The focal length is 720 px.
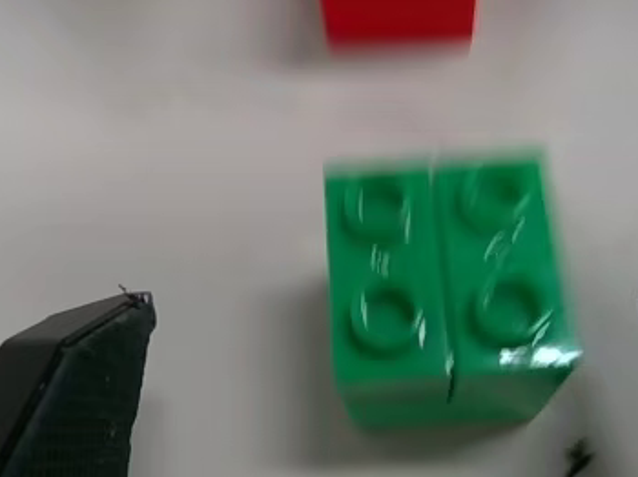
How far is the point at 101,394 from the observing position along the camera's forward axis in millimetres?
80

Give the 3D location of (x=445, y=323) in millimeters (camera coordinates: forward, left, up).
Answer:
(93, -17, -11)

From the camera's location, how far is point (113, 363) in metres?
0.085

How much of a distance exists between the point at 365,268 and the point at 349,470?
3.3 cm

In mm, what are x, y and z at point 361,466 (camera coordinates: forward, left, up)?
(108, -7, -35)

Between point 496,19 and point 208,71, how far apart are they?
0.057 m

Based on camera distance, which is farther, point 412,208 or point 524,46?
point 524,46

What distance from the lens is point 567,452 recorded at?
10.6 centimetres

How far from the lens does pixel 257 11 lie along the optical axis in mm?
148

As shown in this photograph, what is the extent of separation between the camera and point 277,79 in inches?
5.54

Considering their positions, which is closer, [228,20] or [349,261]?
[349,261]

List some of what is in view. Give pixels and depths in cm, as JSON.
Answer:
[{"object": "small green studded plastic cube", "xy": [443, 288], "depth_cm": 9.5}]

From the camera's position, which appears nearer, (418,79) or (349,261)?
(349,261)

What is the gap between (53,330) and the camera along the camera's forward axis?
82 mm

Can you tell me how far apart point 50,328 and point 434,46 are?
9.2 centimetres

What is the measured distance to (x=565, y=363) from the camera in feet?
0.296

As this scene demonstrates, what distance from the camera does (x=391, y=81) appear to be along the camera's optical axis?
138mm
